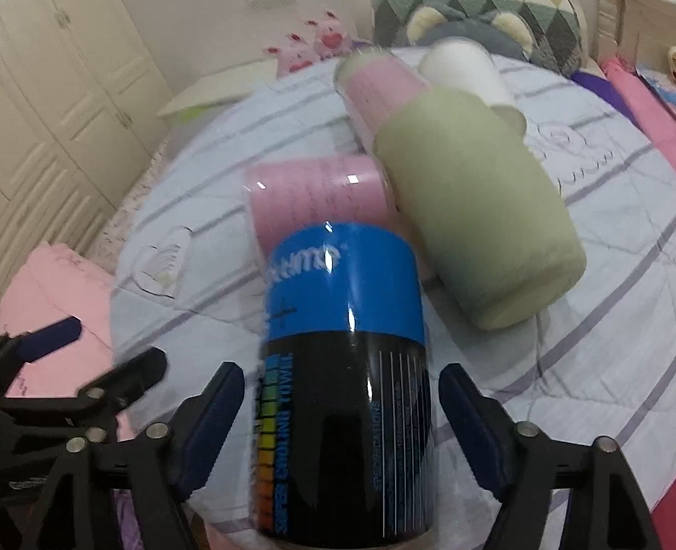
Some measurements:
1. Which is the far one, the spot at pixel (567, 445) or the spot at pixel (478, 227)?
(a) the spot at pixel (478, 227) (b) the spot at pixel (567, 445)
a
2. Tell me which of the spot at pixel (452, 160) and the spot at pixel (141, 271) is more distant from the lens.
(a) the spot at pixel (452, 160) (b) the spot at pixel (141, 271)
b
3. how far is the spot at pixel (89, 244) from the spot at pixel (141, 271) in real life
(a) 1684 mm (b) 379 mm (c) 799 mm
a
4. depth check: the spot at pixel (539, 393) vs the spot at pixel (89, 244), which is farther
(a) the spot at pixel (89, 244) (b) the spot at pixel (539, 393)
a
